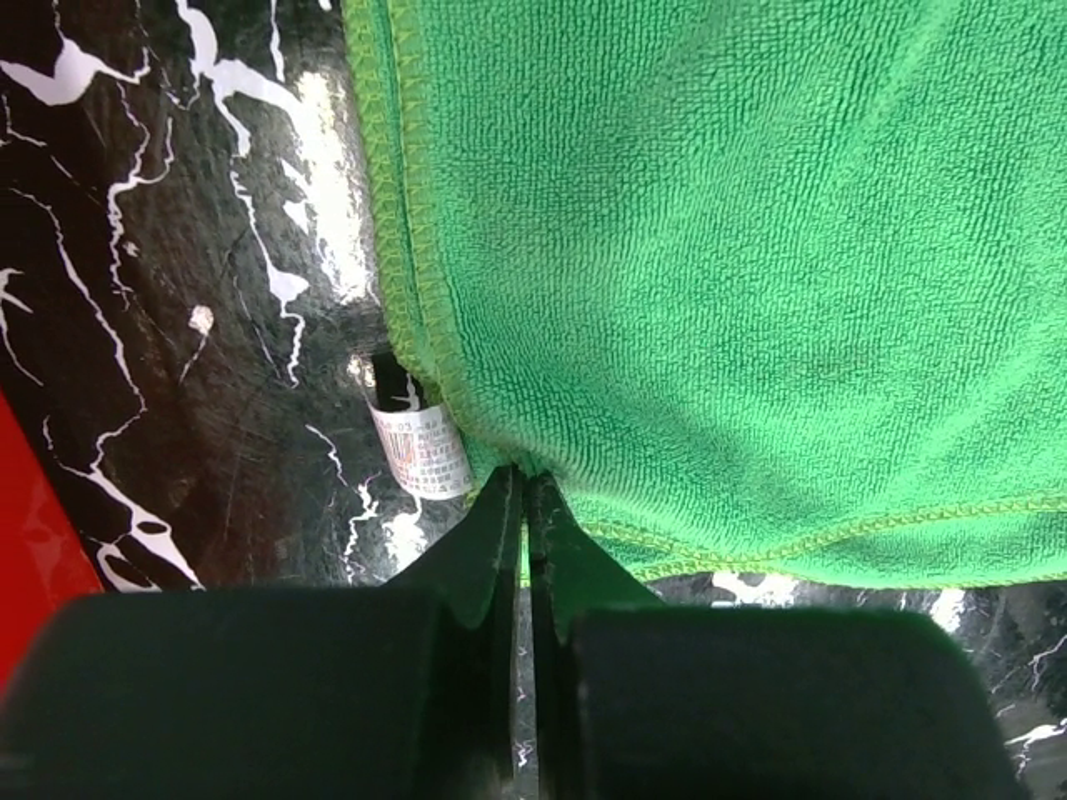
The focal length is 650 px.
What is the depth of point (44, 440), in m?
0.15
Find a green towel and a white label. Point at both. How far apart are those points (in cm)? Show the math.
Green towel: at (724, 257), depth: about 13.0 cm
White label: at (420, 440), depth: about 14.6 cm
Difference across the image: about 7.4 cm
Depth difference = 14.6 - 13.0 = 1.6 cm
Total distance = sqrt(difference across the image^2 + depth difference^2) = sqrt(7.4^2 + 1.6^2) = 7.6 cm
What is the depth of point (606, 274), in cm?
13.1
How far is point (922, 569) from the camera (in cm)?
17.7
